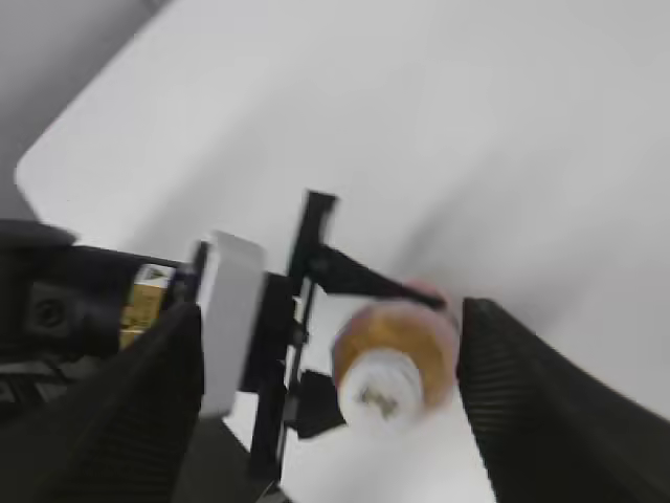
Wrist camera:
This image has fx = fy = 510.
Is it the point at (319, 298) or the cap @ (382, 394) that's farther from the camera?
point at (319, 298)
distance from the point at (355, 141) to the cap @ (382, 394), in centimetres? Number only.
34.0
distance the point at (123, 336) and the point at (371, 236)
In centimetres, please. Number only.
25.5
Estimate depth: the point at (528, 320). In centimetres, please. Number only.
38.3
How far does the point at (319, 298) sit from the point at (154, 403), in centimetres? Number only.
36.5
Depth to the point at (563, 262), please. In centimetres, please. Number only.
38.9
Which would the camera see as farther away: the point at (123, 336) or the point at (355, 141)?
point at (355, 141)
